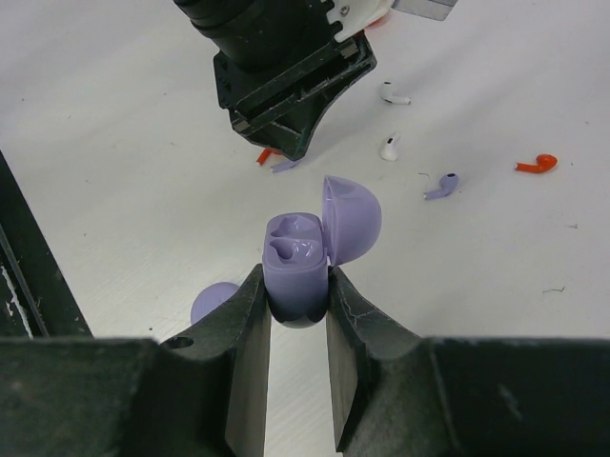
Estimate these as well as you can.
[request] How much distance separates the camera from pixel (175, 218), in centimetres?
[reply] 34 centimetres or so.
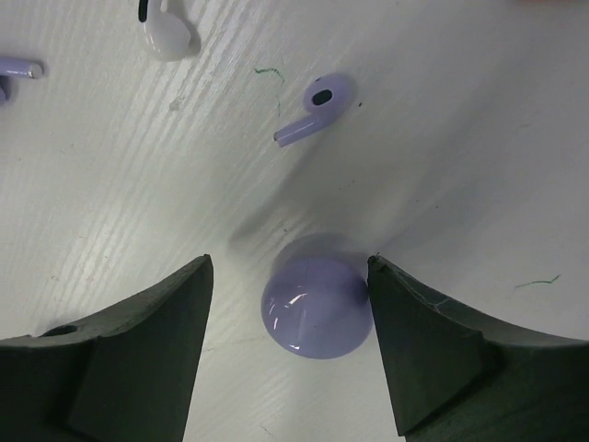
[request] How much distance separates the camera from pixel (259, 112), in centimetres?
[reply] 13 centimetres or so.
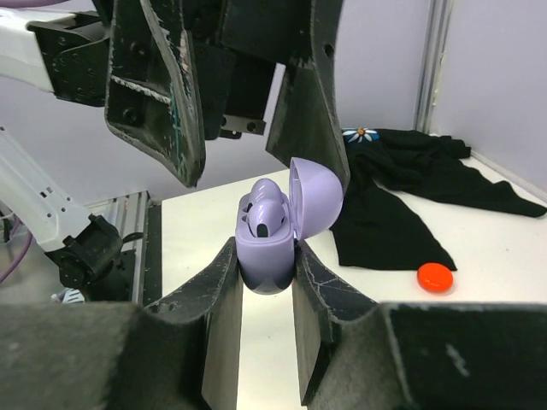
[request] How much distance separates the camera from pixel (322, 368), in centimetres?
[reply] 7 centimetres or so.
